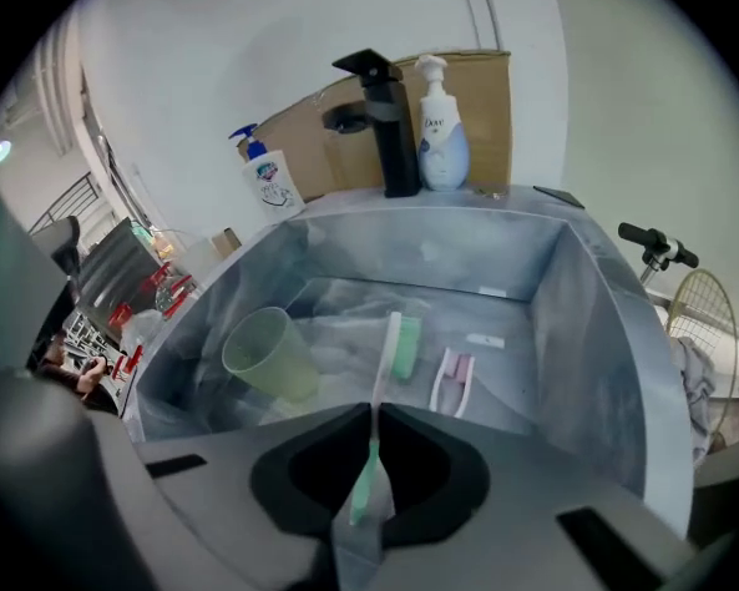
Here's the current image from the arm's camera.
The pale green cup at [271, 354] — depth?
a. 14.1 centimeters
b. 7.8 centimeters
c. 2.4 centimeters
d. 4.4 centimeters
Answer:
a.
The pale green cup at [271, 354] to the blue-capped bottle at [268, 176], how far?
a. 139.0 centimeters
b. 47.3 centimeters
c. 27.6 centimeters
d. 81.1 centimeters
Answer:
c.
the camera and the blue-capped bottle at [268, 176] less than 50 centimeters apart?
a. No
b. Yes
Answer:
b.
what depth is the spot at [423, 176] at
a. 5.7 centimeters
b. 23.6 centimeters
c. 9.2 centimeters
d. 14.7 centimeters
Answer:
b.
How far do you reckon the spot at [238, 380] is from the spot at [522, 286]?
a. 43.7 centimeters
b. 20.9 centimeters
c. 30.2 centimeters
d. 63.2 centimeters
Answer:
a.
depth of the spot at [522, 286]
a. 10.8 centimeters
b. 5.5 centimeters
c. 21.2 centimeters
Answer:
c.
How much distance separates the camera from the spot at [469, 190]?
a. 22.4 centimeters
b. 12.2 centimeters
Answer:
a.
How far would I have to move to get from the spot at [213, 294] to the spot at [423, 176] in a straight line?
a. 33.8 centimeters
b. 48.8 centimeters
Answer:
a.
